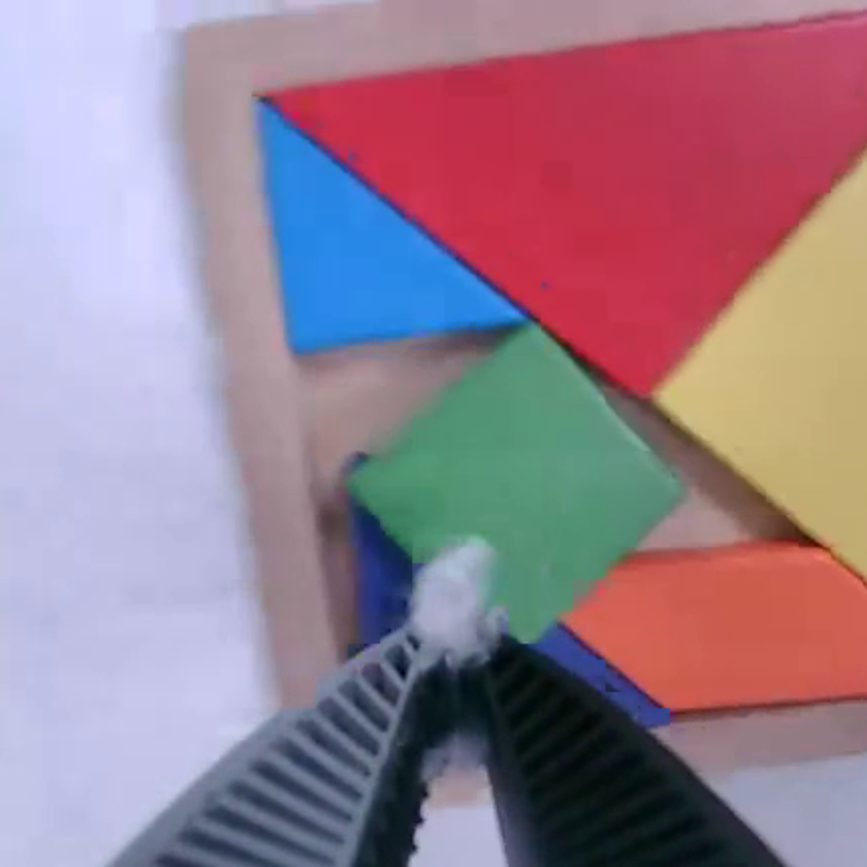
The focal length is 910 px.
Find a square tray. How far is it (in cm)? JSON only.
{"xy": [224, 304], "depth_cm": 13.9}
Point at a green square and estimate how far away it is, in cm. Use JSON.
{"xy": [513, 479], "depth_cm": 13.8}
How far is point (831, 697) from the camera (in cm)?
14.8
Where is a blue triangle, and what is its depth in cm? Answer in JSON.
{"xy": [349, 262], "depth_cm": 13.3}
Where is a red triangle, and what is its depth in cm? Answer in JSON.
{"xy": [670, 182], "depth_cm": 12.9}
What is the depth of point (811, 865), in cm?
16.1
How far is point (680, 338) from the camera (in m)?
0.13
